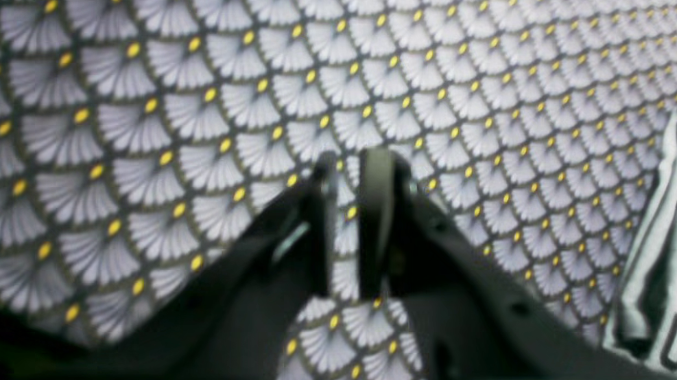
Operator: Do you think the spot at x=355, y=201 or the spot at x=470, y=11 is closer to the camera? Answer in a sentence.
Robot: In the depth comparison of the spot at x=355, y=201 and the spot at x=470, y=11, the closer one is the spot at x=355, y=201.
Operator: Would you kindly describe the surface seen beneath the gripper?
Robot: A grey and white fan-patterned covering.
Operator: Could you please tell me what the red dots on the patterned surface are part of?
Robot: The dots are yellow, in a fan pattern.
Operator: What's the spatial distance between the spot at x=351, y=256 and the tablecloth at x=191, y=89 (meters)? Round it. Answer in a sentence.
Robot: The 3D distance between the spot at x=351, y=256 and the tablecloth at x=191, y=89 comes to 0.12 m.
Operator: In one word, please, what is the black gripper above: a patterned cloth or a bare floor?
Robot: Cloth
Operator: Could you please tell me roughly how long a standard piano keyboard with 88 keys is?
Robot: A standard 88-key piano keyboard is roughly 1.2 metres long.
